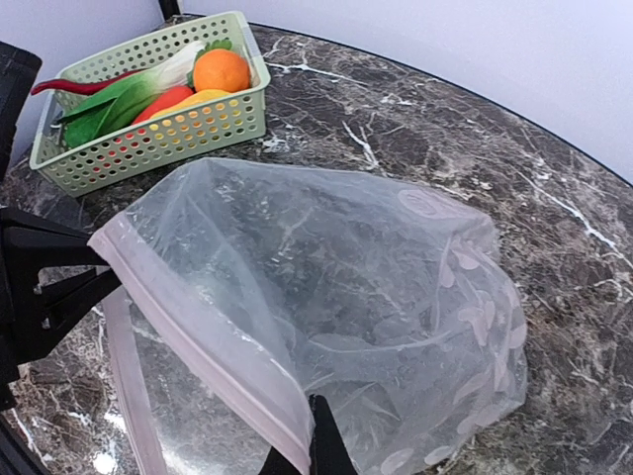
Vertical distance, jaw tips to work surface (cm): 20
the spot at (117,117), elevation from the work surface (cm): 6
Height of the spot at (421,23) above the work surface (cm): 7
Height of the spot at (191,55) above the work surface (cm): 6
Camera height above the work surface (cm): 31
